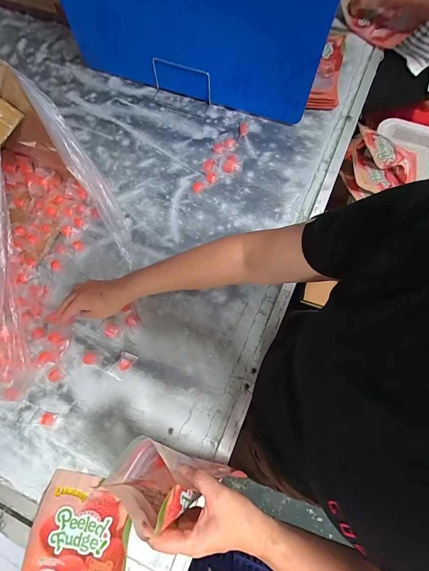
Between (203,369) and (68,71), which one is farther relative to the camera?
(68,71)

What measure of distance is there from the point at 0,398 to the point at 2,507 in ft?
0.592

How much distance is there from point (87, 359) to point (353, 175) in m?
0.734

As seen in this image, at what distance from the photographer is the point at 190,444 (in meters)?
0.493

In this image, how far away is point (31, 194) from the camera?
23.74 inches

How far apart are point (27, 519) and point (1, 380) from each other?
239 mm

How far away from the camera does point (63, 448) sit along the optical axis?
1.610 ft

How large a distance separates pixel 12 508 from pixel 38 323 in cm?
31.9

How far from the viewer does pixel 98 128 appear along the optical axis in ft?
2.264

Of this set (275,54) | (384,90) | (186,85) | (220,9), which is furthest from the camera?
(384,90)

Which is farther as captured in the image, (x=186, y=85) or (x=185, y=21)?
(x=186, y=85)

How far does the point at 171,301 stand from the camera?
558 mm

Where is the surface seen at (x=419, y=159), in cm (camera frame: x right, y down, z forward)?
(56.4, -34.7, 76.4)

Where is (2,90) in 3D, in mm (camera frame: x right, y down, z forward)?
(-332, -305, 430)

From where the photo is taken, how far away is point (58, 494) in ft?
1.509

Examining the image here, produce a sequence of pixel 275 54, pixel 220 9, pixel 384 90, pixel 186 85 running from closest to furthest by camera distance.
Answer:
1. pixel 220 9
2. pixel 275 54
3. pixel 186 85
4. pixel 384 90

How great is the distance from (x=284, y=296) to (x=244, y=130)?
418mm

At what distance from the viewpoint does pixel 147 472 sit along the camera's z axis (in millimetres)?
365

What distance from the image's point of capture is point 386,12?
754 mm

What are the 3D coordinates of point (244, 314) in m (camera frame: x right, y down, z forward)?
(0.060, 0.058, 0.550)

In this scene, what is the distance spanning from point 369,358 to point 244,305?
30.3 cm

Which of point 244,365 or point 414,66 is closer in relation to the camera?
point 244,365

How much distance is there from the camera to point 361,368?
0.891 feet
